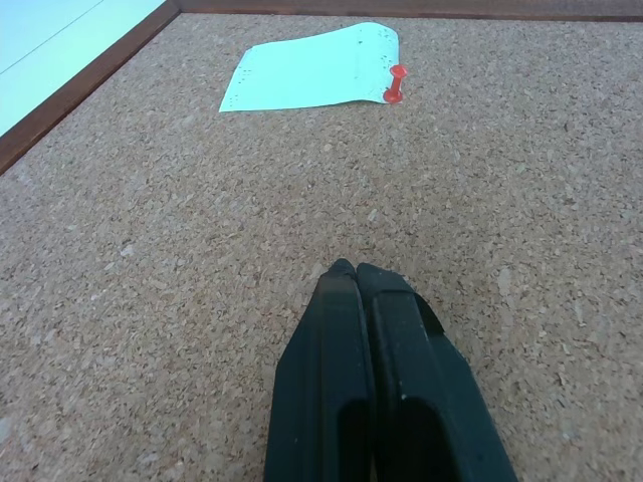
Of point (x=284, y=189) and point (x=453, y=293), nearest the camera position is point (x=453, y=293).
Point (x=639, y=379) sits eight centimetres from the camera.
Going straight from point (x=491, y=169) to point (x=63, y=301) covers fourteen centimetres.
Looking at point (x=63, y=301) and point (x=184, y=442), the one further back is point (x=63, y=301).
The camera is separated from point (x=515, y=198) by twelve centimetres.
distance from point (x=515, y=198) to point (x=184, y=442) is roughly eleven centimetres
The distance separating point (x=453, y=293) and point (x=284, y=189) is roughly six centimetres.
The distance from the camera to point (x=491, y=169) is twelve centimetres.
